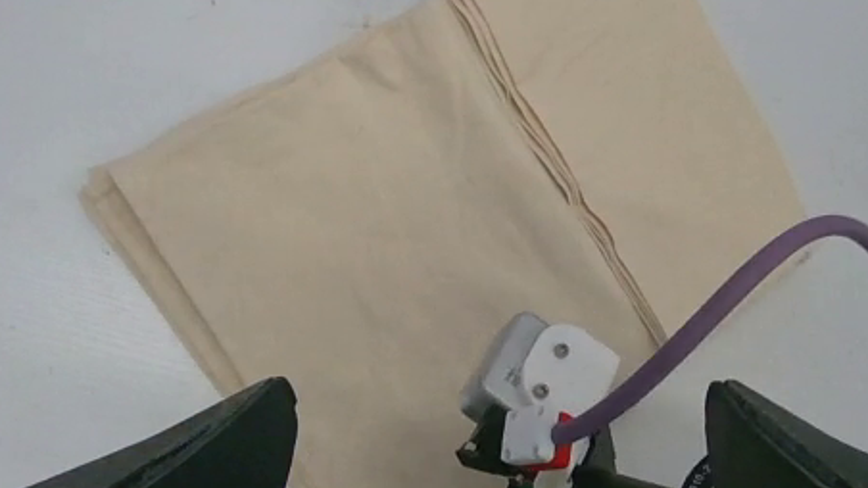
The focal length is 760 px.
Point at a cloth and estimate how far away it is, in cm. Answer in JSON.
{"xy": [546, 145], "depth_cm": 50.2}
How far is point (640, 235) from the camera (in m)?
0.509
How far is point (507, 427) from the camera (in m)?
0.260
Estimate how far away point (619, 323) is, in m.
0.507
